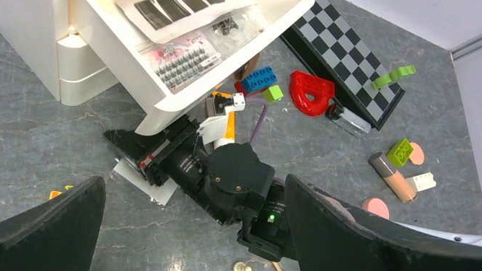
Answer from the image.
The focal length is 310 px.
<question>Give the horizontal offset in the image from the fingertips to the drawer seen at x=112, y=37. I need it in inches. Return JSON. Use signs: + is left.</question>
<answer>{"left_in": 2.8}</answer>
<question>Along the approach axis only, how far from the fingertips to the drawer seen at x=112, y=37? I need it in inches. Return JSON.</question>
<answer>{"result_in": 6.4}</answer>
